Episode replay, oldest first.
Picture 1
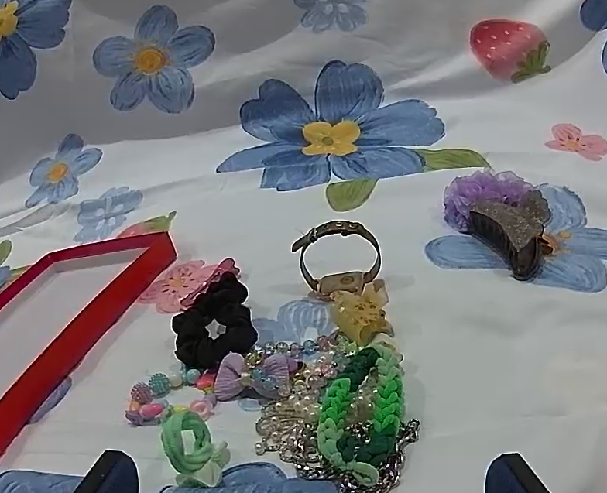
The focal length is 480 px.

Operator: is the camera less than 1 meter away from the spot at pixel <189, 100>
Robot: Yes
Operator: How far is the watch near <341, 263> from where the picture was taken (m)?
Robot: 0.383 meters
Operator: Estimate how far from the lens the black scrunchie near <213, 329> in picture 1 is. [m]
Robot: 0.325 meters
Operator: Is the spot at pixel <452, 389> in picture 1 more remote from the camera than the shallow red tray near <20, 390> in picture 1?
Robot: No
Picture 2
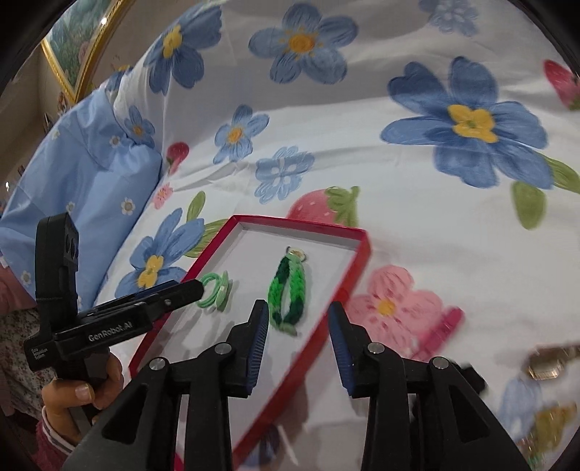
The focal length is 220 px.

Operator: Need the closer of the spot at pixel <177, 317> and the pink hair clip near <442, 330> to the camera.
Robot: The pink hair clip near <442, 330>
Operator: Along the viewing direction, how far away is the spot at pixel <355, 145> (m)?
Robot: 0.280 meters
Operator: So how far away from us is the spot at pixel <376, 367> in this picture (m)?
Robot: 0.069 meters
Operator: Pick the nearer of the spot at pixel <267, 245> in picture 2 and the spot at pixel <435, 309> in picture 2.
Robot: The spot at pixel <435, 309> in picture 2
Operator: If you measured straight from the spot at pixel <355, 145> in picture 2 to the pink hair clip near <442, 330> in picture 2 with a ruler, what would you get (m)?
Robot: 0.255 meters
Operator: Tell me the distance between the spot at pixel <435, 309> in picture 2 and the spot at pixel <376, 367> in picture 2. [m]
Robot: 0.107 meters
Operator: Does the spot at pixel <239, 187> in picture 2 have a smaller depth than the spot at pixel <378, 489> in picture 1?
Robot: No
